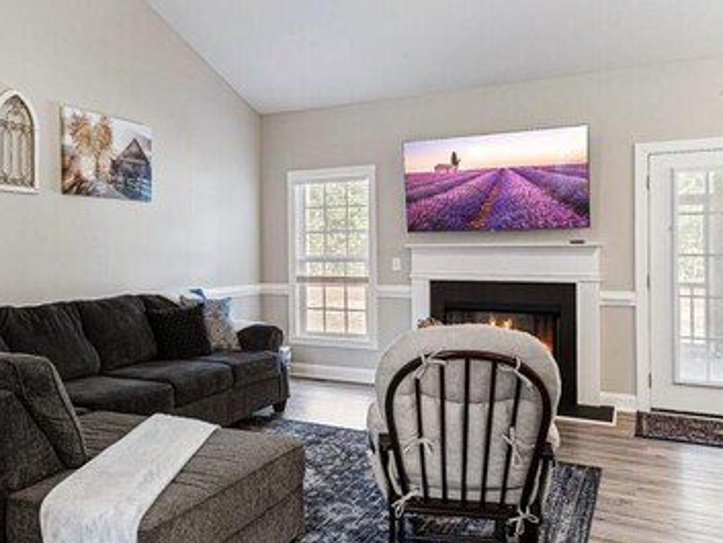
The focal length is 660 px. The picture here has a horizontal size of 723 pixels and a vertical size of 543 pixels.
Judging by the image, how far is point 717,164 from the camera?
5463 millimetres

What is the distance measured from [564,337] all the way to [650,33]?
2.36 meters

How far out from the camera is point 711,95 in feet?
18.0

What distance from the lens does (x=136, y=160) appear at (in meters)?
5.14

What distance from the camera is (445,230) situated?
6.18m

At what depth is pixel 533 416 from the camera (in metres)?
2.58

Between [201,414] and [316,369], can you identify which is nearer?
[201,414]

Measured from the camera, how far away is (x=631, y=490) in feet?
12.8

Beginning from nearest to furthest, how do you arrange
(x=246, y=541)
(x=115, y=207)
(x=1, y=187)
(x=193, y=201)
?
1. (x=246, y=541)
2. (x=1, y=187)
3. (x=115, y=207)
4. (x=193, y=201)

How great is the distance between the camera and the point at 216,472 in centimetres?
228

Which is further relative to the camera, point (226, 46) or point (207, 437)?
point (226, 46)

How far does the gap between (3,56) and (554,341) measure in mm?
4695

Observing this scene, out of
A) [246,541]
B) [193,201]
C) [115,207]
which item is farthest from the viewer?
[193,201]

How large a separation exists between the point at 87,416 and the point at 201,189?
335cm

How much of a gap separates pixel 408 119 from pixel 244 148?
1.67 m

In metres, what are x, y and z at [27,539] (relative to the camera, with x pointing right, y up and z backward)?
(-1.04, -0.84, -1.92)

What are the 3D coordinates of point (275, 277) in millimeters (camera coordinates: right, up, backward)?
(-932, -65, -6995)

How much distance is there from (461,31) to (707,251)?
2.48 meters

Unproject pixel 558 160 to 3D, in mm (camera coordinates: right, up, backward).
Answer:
(1550, 899, -5749)

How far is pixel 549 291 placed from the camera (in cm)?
578

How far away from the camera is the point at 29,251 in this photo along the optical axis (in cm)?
418

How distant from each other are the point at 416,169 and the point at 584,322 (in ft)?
6.29

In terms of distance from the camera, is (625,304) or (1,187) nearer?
(1,187)
